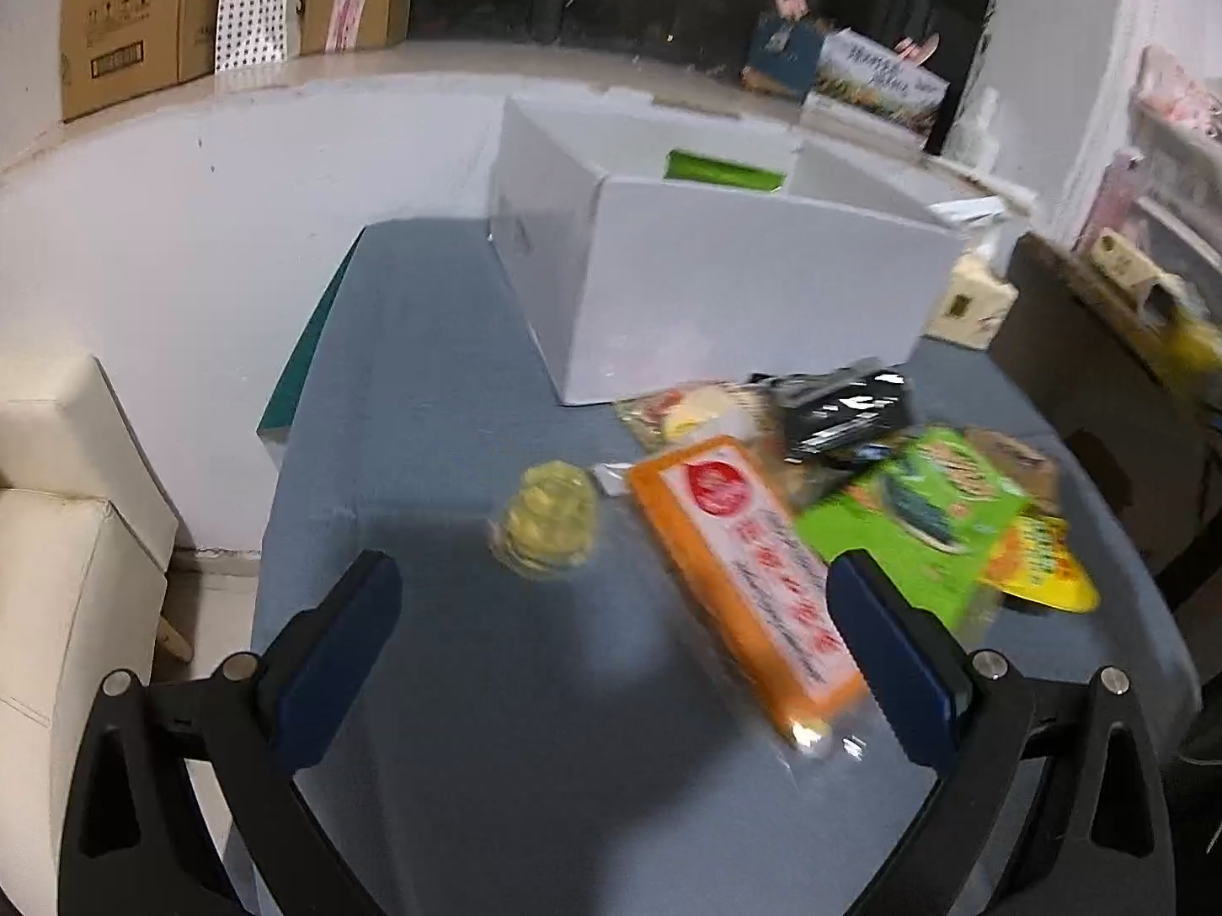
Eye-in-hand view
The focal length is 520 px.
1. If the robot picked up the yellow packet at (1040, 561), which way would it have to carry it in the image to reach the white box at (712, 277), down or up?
up
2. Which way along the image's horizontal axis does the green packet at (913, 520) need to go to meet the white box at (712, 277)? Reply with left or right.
left
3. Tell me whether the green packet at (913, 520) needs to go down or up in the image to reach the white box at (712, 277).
up
